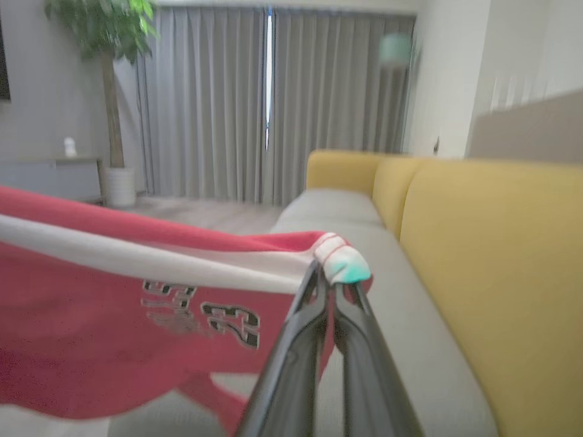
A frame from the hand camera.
which of the surface at (x=220, y=66) and the surface at (x=517, y=405) does the camera see from farther away
Reply in plain English.

That would be the surface at (x=220, y=66).

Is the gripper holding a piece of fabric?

Yes, it is.

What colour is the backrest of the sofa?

Yellow

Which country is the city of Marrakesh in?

Marrakesh is in Morocco.

Give me the range from the camera to the potted plant at (x=109, y=37). Reply in plain English.

It's roughly 2.72m from the lens.

Quick one: depth of the surface at (x=145, y=70)? Reply in plain English.

3.48m from the camera.

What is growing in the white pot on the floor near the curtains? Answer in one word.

Plant

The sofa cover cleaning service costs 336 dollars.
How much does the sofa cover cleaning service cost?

336 dollars

What's the camera depth reading for the surface at (x=343, y=186)? Reply in plain English.

2.53m, roughly.

